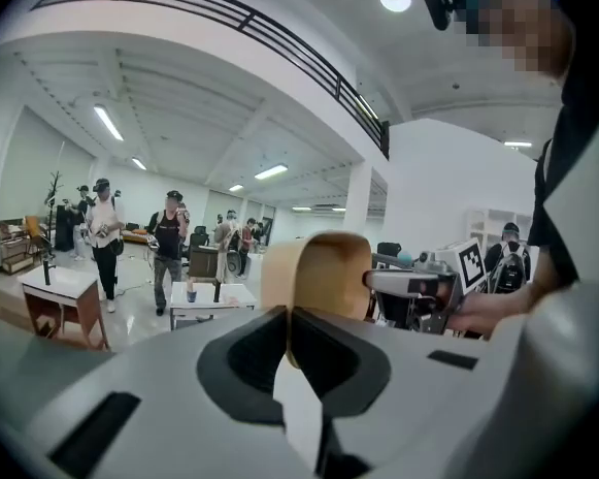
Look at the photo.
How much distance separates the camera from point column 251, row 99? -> It's roughly 141.0 cm from the lens.
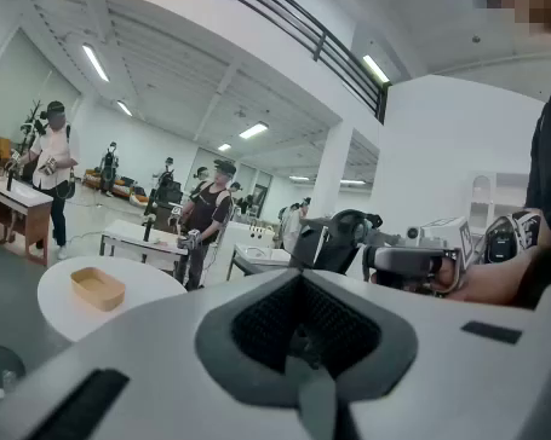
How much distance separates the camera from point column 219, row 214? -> It's roughly 189.2 cm from the lens.
